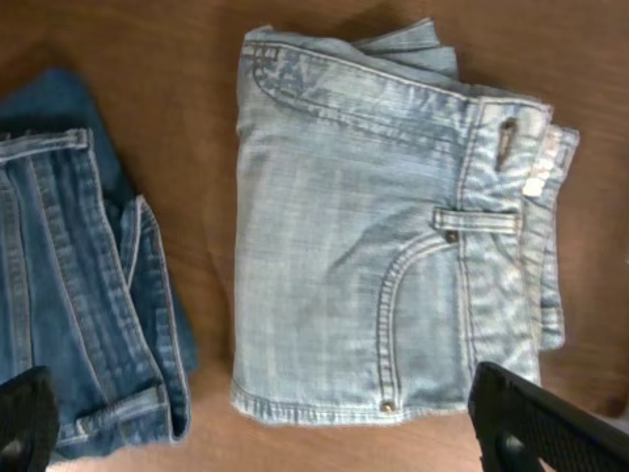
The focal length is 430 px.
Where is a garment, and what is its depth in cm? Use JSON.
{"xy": [404, 163], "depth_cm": 25.9}
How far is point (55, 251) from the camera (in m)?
0.260
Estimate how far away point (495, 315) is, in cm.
25.5
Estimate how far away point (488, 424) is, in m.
0.088
